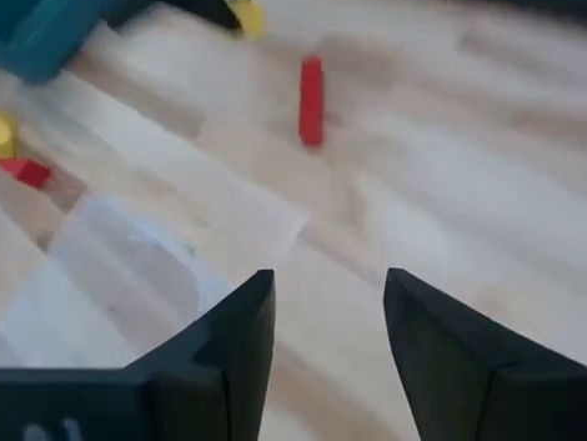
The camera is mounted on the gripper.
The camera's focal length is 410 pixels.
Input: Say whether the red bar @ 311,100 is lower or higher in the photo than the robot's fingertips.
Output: higher
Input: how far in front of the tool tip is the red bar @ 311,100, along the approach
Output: 26.4 centimeters
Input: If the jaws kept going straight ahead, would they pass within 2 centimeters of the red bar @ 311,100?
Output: no
